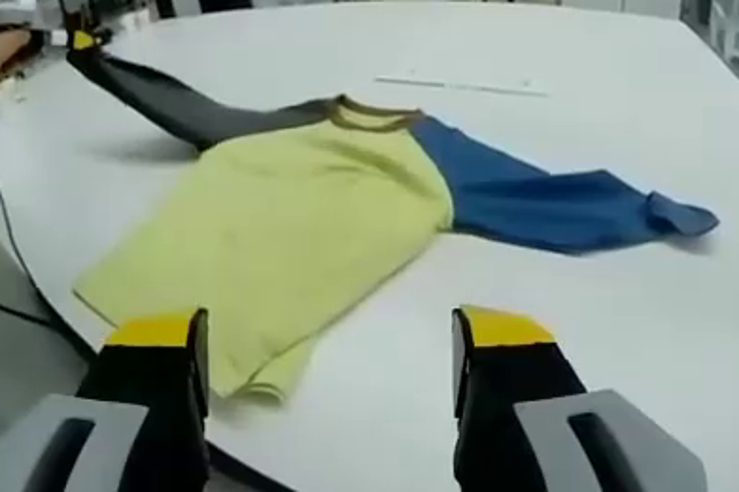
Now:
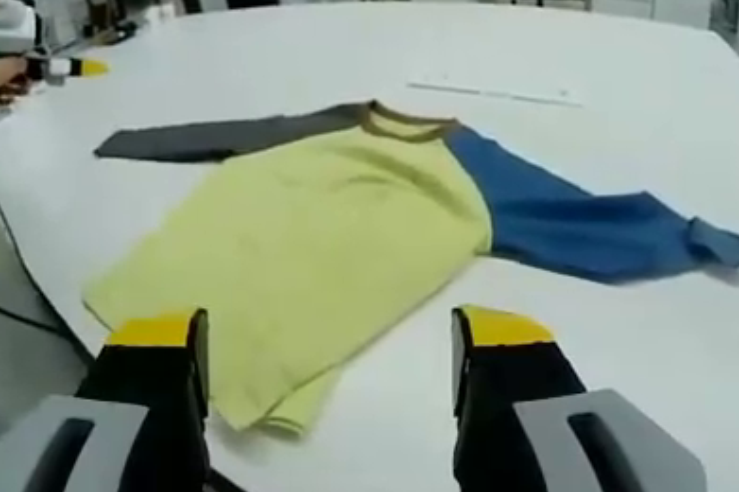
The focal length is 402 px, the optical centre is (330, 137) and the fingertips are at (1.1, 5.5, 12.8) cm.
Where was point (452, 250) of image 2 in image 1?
[417, 228]
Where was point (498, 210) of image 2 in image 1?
[461, 192]
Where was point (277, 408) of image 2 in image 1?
[258, 375]
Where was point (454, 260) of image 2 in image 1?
[419, 237]
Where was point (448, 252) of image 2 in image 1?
[413, 230]
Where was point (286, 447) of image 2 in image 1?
[268, 412]
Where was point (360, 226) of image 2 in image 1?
[330, 210]
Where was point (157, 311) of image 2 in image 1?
[154, 308]
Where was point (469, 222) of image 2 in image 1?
[432, 202]
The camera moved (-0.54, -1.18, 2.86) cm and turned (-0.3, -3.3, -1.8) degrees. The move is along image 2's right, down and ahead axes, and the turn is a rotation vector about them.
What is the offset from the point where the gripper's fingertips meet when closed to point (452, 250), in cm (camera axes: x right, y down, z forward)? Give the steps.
Same point in image 1: (417, 228)
Lens distortion: too large to triangulate
Depth by eye ≈ 31.5 cm
Right of the camera ≈ 10.2 cm
Down from the camera ≈ 9.4 cm
From the fingertips = (right, down, depth) - fingertips = (10.2, 9.4, 31.5) - (1.1, 5.5, 12.8) = (9.1, 3.9, 18.7) cm
Between the fingers? no
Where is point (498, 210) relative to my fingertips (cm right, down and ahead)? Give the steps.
Same point in image 1: (461, 192)
Lens distortion: too large to triangulate
Depth by eye ≈ 34.5 cm
Right of the camera ≈ 15.6 cm
Down from the camera ≈ 6.8 cm
From the fingertips = (right, down, depth) - fingertips = (15.6, 6.8, 34.5) - (1.1, 5.5, 12.8) = (14.5, 1.3, 21.7) cm
Between the fingers? no
